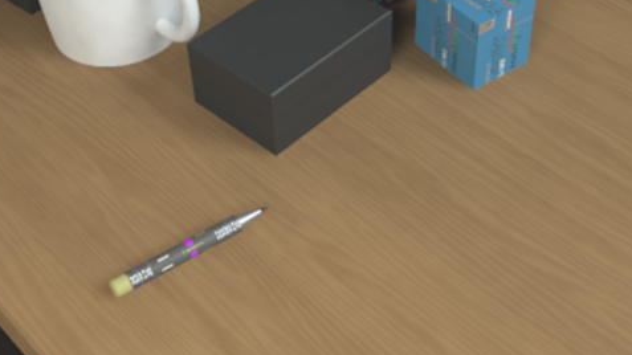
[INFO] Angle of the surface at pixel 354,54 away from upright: 0 degrees
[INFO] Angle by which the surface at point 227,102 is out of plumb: 0 degrees
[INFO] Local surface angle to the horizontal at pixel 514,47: 90 degrees
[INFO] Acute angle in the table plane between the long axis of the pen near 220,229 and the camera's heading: 57 degrees
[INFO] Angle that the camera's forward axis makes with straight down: 44 degrees
